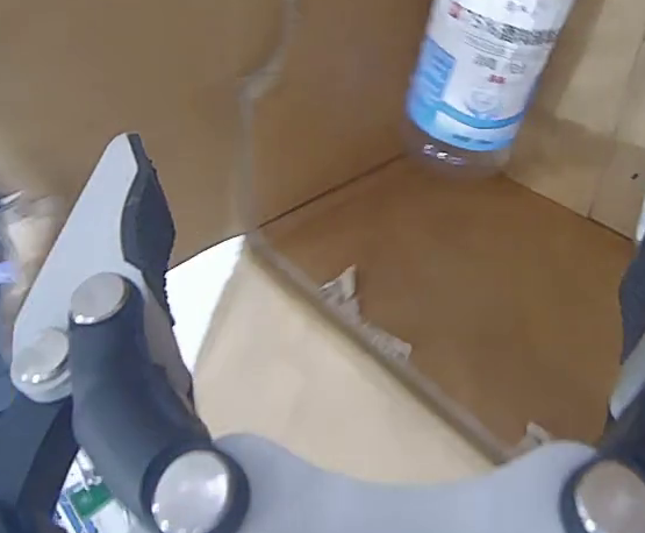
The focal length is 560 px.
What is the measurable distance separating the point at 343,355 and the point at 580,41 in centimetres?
18.9

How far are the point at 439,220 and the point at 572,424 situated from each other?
0.124 metres

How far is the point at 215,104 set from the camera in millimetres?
238

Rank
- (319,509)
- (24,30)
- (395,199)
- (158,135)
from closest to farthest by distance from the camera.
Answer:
(319,509), (24,30), (158,135), (395,199)

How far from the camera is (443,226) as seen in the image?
298 mm

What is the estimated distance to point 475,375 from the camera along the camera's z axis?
0.235 m

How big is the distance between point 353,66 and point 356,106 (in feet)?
0.078

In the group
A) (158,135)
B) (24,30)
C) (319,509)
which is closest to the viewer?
(319,509)

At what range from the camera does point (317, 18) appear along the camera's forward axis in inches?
9.58

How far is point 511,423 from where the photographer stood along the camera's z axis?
0.718 feet

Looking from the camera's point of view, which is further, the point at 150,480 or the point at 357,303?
the point at 357,303

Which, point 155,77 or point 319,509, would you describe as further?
point 155,77

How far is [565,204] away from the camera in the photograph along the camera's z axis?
0.305 meters

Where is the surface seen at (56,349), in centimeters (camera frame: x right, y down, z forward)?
(-3.8, 1.1, 9.2)

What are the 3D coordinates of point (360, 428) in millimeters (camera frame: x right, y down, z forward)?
(15, 64, 249)

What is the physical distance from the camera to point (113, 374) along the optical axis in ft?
0.266

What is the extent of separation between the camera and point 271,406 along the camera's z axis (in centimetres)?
29.0

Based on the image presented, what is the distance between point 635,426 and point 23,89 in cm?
19.6

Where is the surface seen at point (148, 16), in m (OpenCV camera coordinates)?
(-0.066, -0.089, 0.198)

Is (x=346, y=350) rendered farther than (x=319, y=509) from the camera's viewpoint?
Yes

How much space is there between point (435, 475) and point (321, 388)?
0.064m

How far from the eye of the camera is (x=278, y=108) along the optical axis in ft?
0.855

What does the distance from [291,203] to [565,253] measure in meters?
0.147
